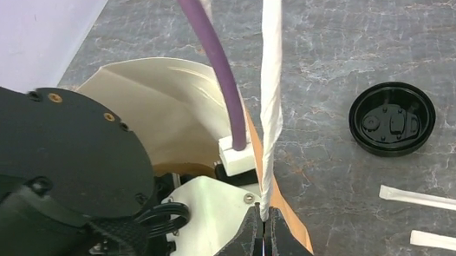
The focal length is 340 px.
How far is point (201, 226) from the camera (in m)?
0.190
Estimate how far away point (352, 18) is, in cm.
47.0
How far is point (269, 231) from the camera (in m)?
0.113
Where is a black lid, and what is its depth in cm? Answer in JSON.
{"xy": [391, 117], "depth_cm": 39.0}
